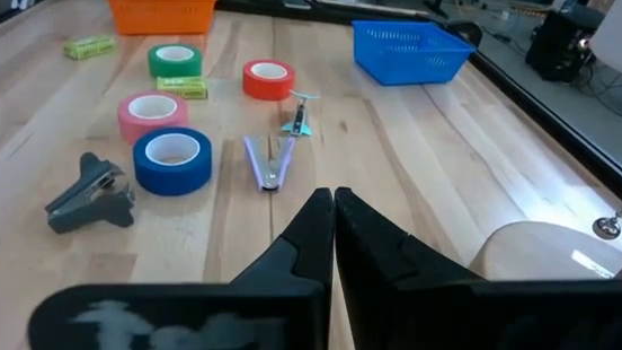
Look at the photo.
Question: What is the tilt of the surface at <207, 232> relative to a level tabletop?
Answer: 0°.

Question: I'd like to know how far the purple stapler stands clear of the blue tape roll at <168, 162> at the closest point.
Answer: 0.031 m.

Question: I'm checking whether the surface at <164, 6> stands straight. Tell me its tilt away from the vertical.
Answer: 6°.

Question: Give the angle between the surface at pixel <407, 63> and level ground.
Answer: 90°.

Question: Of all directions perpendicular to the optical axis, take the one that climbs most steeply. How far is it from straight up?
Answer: 40°.

